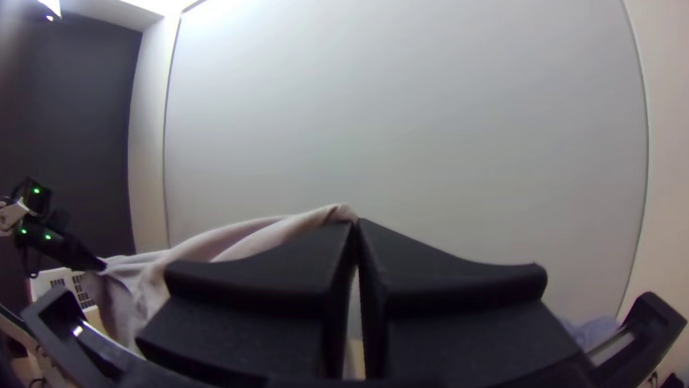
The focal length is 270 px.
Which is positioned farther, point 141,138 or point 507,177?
point 141,138

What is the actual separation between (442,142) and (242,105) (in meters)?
0.653

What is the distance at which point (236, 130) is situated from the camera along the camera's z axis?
861 millimetres

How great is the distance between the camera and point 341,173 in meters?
0.736

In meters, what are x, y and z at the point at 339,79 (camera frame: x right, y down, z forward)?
(-0.016, -0.314, 0.699)

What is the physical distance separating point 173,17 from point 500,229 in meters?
1.666

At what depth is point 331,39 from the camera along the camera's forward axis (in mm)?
690

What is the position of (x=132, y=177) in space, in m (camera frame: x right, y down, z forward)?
(-1.267, -0.045, 1.254)

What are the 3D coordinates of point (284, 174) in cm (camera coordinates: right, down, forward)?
(-18.3, -5.6, 80.7)

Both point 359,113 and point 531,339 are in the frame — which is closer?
point 531,339

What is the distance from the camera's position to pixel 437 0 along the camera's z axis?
0.560 m

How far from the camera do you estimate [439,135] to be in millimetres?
626

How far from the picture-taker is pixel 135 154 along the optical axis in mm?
1214

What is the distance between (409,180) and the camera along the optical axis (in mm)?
670

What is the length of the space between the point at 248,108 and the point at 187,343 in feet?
2.968

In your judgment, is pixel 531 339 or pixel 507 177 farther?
pixel 507 177

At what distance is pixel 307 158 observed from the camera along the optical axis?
0.770m

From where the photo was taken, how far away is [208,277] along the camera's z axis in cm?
4.1

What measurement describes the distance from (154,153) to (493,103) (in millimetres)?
1430

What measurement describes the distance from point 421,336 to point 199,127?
1.109m

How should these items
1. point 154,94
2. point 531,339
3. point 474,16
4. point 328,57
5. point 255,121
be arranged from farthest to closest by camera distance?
point 154,94 > point 255,121 > point 328,57 > point 474,16 > point 531,339

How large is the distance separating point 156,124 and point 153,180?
0.288 meters

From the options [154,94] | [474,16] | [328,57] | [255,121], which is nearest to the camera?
[474,16]
